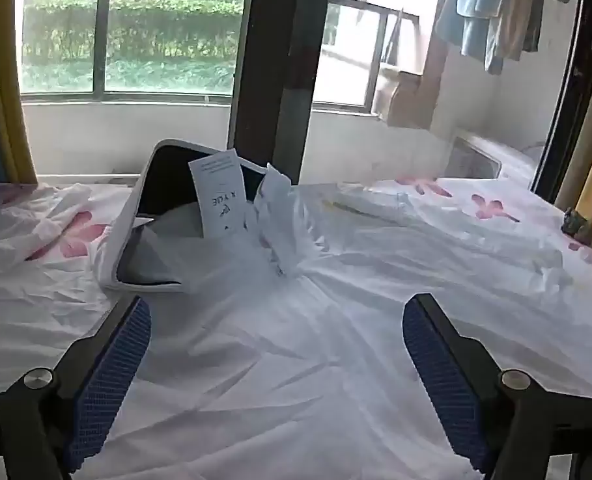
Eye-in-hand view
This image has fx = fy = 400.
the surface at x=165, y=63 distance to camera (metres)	1.7
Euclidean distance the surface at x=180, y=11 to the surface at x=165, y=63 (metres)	0.3
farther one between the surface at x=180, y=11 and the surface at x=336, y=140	surface at x=336, y=140
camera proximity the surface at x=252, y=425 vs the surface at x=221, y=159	surface at x=252, y=425
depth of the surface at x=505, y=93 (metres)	2.1
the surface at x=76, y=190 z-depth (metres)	0.5
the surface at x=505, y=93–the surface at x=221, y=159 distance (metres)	2.3
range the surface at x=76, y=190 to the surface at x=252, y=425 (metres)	0.4
